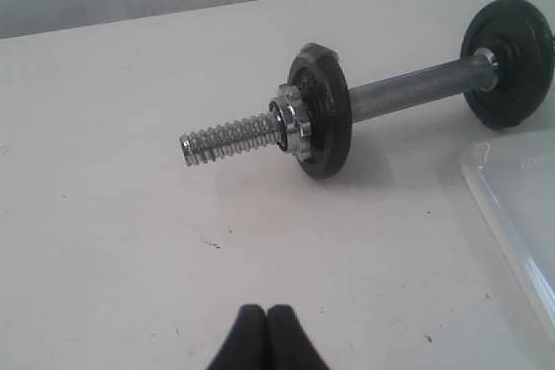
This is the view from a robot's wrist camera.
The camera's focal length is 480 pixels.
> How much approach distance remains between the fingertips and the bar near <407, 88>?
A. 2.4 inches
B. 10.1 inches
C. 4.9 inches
B
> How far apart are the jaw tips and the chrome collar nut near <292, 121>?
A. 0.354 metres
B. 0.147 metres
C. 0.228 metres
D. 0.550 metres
C
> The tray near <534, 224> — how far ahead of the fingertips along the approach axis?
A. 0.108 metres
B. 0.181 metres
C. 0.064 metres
B
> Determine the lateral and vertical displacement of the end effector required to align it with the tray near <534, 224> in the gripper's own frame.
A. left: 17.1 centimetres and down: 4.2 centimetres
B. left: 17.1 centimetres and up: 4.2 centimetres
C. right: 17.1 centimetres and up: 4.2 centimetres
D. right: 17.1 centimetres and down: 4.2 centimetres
D
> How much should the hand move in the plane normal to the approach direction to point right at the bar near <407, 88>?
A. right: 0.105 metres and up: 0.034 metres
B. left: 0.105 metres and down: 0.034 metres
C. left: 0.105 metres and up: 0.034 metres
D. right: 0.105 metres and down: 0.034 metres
A
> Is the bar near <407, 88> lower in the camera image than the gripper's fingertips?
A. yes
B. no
B
